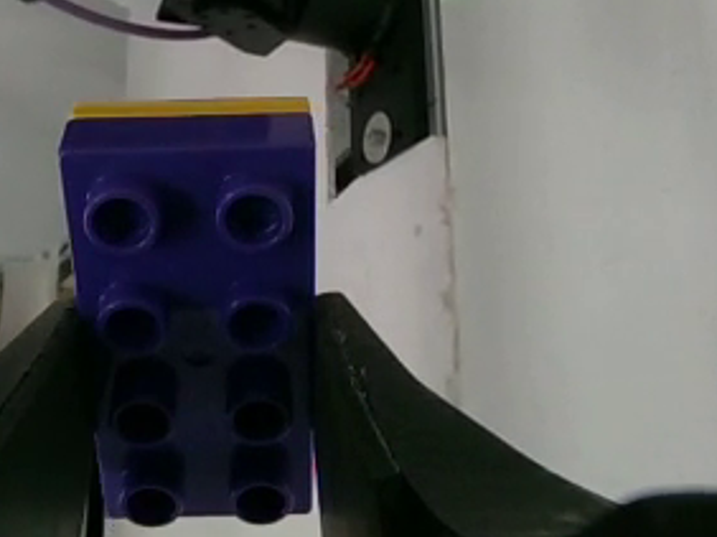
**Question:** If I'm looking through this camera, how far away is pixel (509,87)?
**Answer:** 0.491 m.

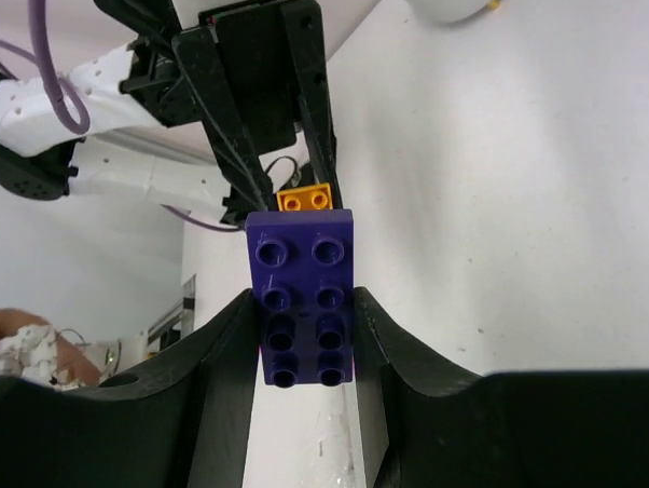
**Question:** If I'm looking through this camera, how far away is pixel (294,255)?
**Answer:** 0.128 m.

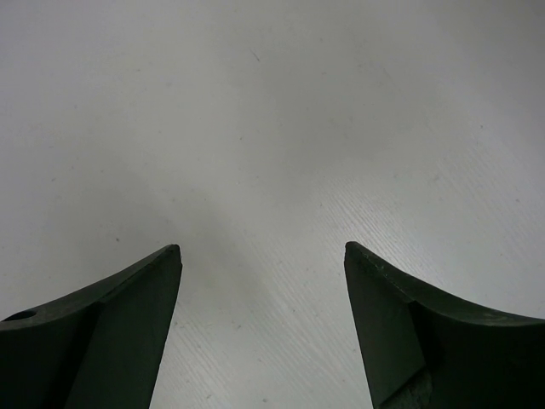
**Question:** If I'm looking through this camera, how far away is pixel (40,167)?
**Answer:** 0.314 m.

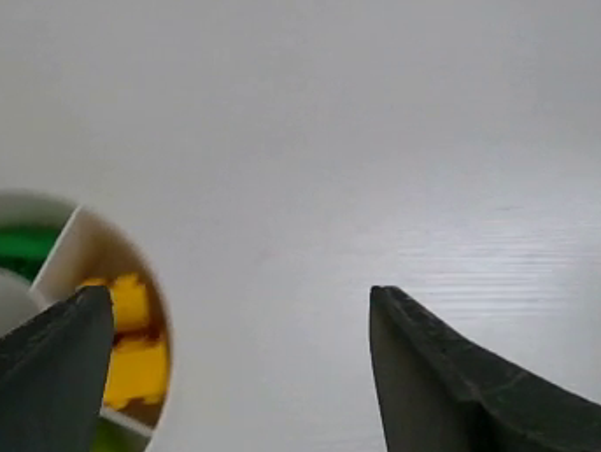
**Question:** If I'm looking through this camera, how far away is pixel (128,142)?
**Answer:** 0.405 m.

